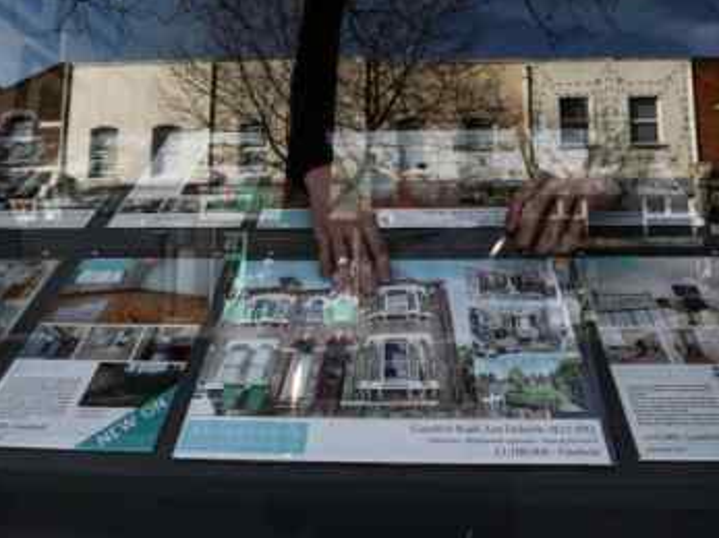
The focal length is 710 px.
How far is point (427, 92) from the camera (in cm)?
97.6
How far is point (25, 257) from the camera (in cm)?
95.0
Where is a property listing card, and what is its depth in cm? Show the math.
Position in the image: (398, 369)
Edge pixels: (199, 377), (589, 369)
Size in the image = √((589 - 199)² + (377 - 369)²) = 390 px
Actual size ≈ 41.6 cm
Depth = focal length · actual size / size in the image = 710 · 41.6 / 390 = 75.7 cm
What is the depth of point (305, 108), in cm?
97.3
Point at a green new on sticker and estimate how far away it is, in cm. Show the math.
Position in the image: (133, 429)
Edge pixels: (79, 450), (175, 392)
Size in the image = √((175 - 79)² + (450 - 392)²) = 112 px
Actual size ≈ 11.1 cm
Depth = focal length · actual size / size in the image = 710 · 11.1 / 112 = 70.4 cm
